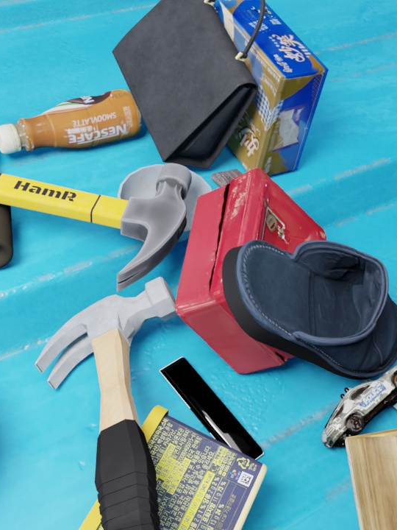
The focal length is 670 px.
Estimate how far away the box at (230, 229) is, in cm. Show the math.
Edge pixels: (273, 181), (222, 359)
True size: about 17.9 cm
Size in pixels = sqrt((273 - 222)^2 + (359 - 181)^2) = 185 px
Depth = focal length * true size / size in pixels = 670 * 17.9 / 185 = 64.8 cm
